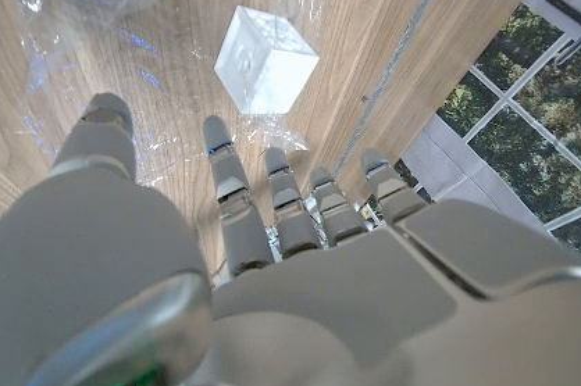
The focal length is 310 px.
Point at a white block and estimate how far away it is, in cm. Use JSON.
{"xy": [267, 60], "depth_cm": 21.7}
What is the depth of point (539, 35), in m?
0.48
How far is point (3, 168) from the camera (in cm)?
23.3
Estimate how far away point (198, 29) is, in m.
0.23
